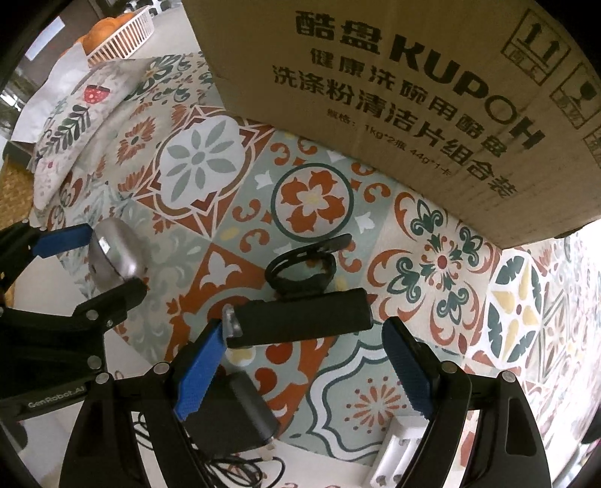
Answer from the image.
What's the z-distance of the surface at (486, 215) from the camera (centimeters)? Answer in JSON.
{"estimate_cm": 10.8}
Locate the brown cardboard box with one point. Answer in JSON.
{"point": [394, 86]}
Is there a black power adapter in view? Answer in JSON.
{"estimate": true}
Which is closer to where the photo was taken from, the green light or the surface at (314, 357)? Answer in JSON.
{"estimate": null}
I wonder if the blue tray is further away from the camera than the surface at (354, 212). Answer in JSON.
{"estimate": null}
